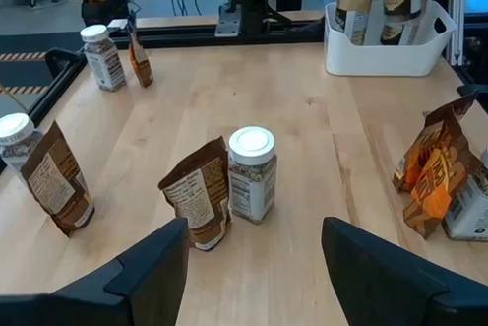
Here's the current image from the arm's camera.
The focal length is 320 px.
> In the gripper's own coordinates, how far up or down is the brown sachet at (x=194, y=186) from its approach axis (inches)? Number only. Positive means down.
2.0
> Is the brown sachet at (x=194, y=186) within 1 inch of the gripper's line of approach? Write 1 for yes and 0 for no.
0
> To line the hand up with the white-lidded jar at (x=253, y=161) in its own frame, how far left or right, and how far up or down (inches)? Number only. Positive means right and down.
(0.7, 1.2)
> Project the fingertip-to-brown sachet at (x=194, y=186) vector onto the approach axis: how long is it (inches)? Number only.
7.2
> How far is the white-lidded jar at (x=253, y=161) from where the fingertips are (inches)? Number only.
7.7
